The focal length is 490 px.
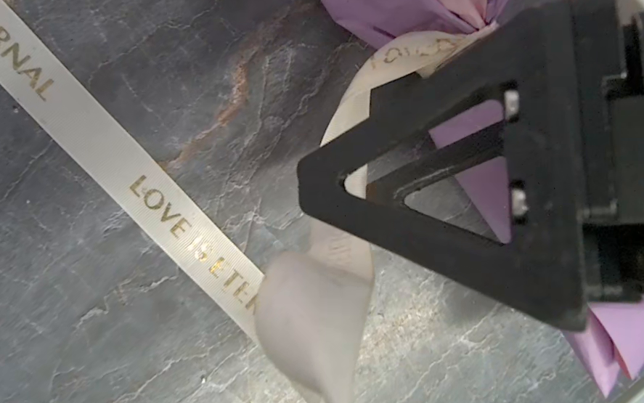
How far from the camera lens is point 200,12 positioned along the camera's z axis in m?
0.248

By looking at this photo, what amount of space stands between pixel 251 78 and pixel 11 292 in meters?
0.147

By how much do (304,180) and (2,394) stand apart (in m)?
0.183

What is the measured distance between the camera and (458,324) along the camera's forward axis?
29.2 centimetres

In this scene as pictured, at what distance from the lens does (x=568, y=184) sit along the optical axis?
0.101 metres

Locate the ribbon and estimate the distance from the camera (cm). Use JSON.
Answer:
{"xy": [88, 131], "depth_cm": 23.5}

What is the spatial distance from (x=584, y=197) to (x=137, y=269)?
0.204 metres

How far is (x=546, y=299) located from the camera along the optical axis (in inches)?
4.08

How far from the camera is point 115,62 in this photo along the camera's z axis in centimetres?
23.7

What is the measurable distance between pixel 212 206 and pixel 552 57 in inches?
7.27

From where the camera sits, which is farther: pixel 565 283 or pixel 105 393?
pixel 105 393

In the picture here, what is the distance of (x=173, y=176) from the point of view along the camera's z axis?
0.246 metres

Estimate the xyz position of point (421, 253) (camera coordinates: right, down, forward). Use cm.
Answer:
(2.5, 1.2, 12.4)

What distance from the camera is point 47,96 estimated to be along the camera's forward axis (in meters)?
0.229

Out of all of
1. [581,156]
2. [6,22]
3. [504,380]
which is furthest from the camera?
[504,380]

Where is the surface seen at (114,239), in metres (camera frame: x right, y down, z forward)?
(-0.100, 0.016, 0.239)

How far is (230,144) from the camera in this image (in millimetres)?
254

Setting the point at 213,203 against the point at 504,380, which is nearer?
the point at 213,203
